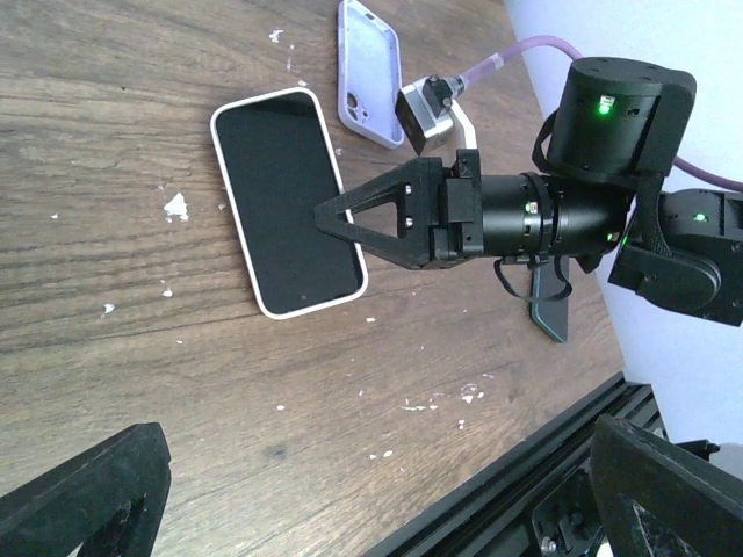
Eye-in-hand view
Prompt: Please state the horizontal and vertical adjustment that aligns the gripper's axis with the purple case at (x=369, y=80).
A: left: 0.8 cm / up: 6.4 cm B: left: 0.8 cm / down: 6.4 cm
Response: A

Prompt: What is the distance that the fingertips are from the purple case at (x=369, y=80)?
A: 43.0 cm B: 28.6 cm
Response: A

